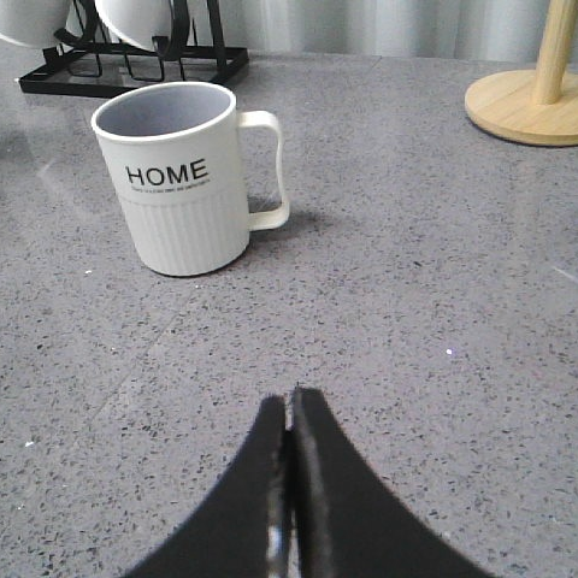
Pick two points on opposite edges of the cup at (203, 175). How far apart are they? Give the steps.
True span ≈ 11.1 cm
Edge pixels: (170, 83), (233, 259)
Span in pixels = √((233 − 170)² + (259 − 83)²) = 187 px
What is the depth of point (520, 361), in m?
0.28
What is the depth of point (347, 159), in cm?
46.6
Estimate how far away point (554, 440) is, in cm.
25.0
